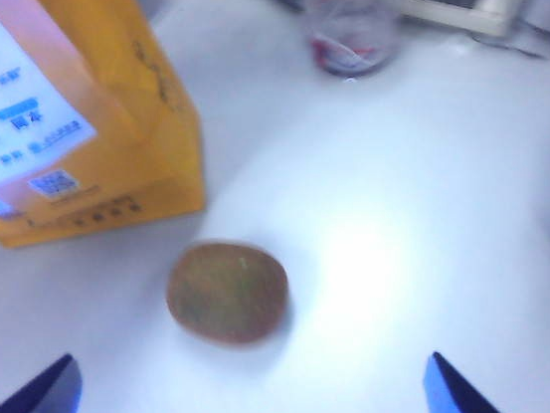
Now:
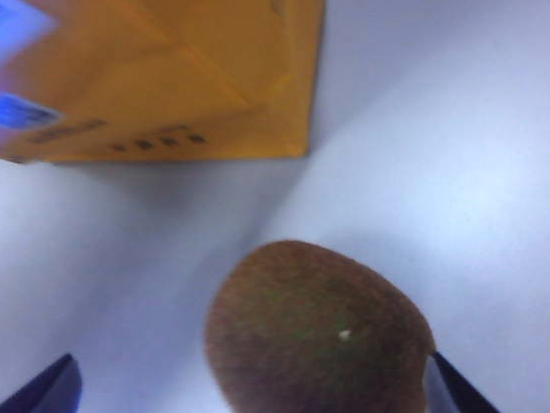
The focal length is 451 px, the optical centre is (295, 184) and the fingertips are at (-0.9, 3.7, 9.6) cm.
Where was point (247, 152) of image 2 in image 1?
[166, 212]
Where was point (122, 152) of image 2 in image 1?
[82, 225]
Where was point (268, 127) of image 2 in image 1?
[181, 192]
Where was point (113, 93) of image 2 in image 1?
[111, 169]
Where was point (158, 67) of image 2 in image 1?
[136, 154]
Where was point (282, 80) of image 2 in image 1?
[190, 161]
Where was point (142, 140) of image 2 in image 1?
[98, 213]
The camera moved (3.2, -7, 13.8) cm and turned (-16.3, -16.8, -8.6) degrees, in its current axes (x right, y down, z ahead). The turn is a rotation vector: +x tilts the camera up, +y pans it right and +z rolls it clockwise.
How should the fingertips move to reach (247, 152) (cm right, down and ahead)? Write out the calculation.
In image 1: (166, 212)
Lens distortion: small
Without the rotation = (166, 212) rotated by (16.3, 16.8, 8.6) degrees = (307, 73)
Disparity in y = 73 - 152 = -79 px
Pixels from centre = 73 - 184 = -111 px
Depth = (focal length * move down - pixels from centre * move ahead) / disparity = (451 * (-7) - (-111) * 13.8) / (-79) = (-3157 - (-1531.8)) / (-79) = -1625.2 / (-79) = 20.6 cm
Right of the camera = (x - centre x) * depth / focal length = (247 - 295) * 20.6 / 451 = -2.2 cm
Down from the camera = (y - centre y) * depth / focal length = (152 - 184) * 20.6 / 451 = -1.5 cm
From the fingertips = (right, down, depth) - fingertips = (-2.2, -1.5, 20.6) - (-0.9, 3.7, 9.6) = (-1.3, -5.2, 11.0) cm
Would the fingertips close on that exact spot? no
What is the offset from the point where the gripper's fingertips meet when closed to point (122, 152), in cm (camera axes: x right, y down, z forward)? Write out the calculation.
In image 1: (82, 225)
Lens distortion: small
Without the rotation = (82, 225) rotated by (16.3, 16.8, 8.6) degrees = (231, 76)
Disparity in x = 231 - 122 = 109 px
Pixels from centre = 231 - 295 = -64 px
Depth = (focal length * move right - pixels from centre * move ahead) / disparity = (451 * 3.2 - (-64) * 13.8) / 109 = (1443.2 - (-883.2)) / 109 = 2326.4 / 109 = 21.3 cm
Right of the camera = (x - centre x) * depth / focal length = (122 - 295) * 21.3 / 451 = -8.2 cm
Down from the camera = (y - centre y) * depth / focal length = (152 - 184) * 21.3 / 451 = -1.5 cm
From the fingertips = (right, down, depth) - fingertips = (-8.2, -1.5, 21.3) - (-0.9, 3.7, 9.6) = (-7.3, -5.2, 11.7) cm
Would the fingertips close on that exact spot? no
